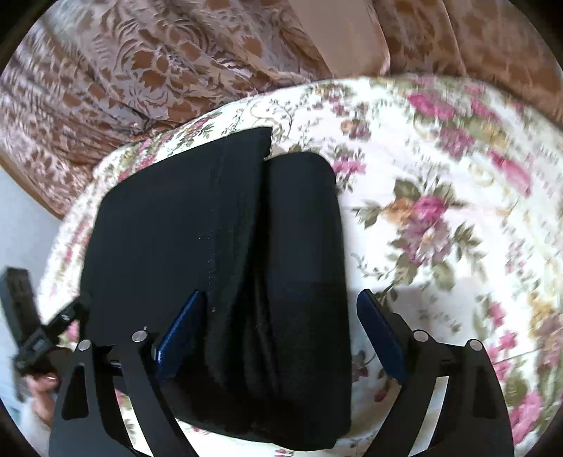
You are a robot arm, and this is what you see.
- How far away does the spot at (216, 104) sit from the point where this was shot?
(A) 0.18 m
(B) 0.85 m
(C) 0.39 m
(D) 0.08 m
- C
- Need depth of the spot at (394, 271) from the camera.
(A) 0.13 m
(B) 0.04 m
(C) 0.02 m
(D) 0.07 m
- A
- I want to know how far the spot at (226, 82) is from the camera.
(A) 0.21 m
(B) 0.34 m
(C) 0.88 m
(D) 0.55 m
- B
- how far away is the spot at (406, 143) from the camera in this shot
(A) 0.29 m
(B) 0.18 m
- B
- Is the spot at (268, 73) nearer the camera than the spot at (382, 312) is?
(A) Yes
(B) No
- B
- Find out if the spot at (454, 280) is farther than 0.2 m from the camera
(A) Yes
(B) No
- B
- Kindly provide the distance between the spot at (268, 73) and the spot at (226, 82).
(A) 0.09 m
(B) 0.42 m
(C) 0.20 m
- A
